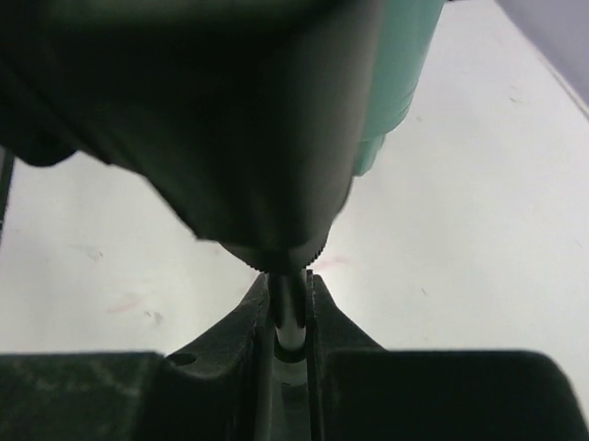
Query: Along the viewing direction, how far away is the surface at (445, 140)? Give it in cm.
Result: approximately 47.8 centimeters
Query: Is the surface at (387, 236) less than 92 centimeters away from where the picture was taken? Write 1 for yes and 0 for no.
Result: 1
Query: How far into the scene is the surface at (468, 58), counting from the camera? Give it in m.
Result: approximately 0.549 meters
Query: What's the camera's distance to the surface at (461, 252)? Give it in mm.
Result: approximately 402 millimeters
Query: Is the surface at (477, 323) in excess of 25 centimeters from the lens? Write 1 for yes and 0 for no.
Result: 1
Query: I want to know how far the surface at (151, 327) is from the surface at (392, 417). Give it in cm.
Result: approximately 39.2 centimeters
